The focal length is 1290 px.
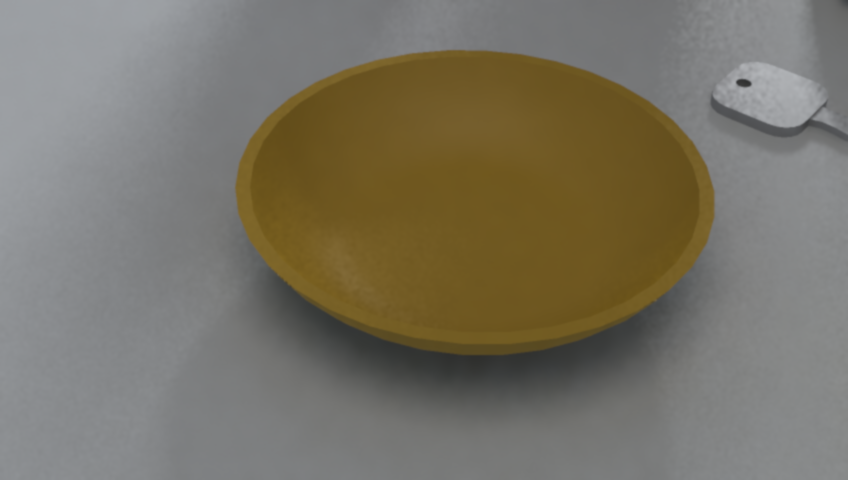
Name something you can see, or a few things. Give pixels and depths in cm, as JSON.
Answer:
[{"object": "key", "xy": [775, 101], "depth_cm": 32.0}]

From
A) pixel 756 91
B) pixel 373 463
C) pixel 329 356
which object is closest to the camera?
pixel 373 463

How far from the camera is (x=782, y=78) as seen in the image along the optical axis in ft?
1.078

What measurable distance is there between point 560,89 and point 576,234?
0.127 feet

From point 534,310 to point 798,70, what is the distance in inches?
4.85

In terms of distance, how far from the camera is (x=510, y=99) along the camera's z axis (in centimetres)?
30.1

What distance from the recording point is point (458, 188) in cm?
29.0

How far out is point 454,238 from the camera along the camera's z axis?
0.276 m

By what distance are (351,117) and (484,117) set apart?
0.103ft

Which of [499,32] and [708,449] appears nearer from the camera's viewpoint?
[708,449]

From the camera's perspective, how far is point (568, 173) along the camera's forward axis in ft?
0.958

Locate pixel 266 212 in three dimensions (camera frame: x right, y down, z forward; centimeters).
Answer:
(-3.2, -0.6, 26.3)

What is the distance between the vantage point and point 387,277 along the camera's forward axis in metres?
0.266

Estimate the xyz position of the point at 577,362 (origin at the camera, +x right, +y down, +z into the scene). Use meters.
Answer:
(0.030, 0.024, 0.254)

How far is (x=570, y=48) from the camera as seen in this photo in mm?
344

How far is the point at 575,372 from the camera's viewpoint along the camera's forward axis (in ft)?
0.827

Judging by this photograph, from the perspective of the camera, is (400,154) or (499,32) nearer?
(400,154)
